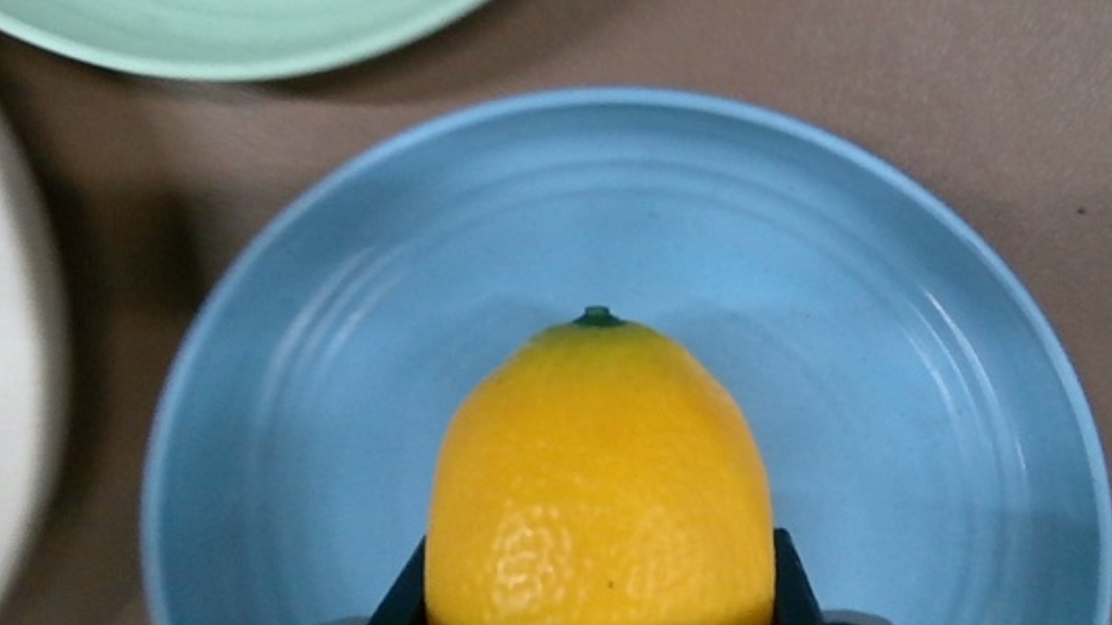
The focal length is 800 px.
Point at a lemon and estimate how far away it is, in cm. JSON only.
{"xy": [601, 539], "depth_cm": 11.3}
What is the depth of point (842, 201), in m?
0.160
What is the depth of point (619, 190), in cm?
16.2
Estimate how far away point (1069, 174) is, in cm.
16.8
